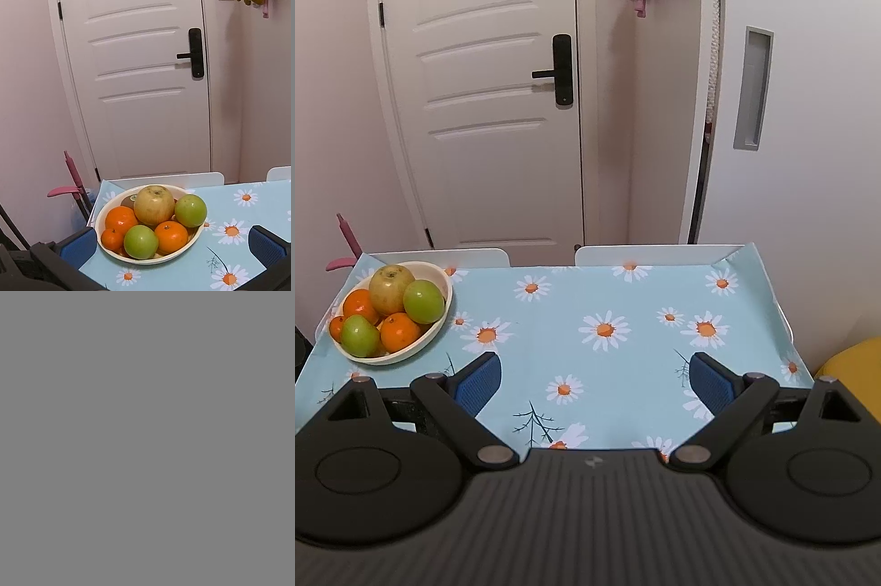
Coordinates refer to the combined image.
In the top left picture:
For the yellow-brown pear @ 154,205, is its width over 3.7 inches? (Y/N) N
